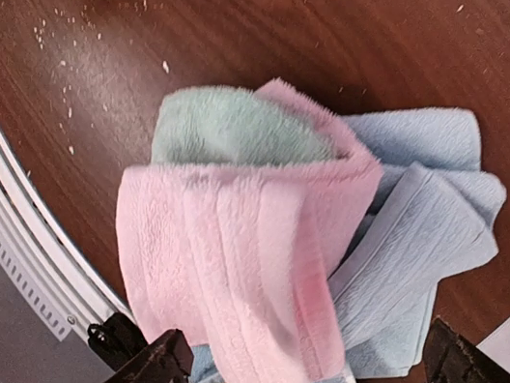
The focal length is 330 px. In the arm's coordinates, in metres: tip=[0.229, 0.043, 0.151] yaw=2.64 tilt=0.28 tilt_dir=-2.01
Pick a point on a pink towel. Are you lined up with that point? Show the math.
Pink towel: pixel (232, 249)
Where the gripper would land: (311, 273)
Offset right in the picture ≈ -0.033 m
Offset up in the picture ≈ 0.017 m
Picture right, in the arm's axes = (cos(yaw), sin(yaw)) = (cos(2.64), sin(2.64)) = (-0.877, 0.481)
Picture up, in the arm's axes = (-sin(yaw), cos(yaw)) = (-0.481, -0.877)
Move = offset right * picture right + offset up * picture up = -0.033 * (-0.877, 0.481) + 0.017 * (-0.481, -0.877) = (0.021, -0.031) m
New position = tip + move = (0.229, 0.043) + (0.021, -0.031) = (0.250, 0.012) m
Distance to move = sqrt(0.021^2 + (-0.031)^2) = 0.037 m
Lined up (within 0.02 m)? 0.037 >= 0.02, so no
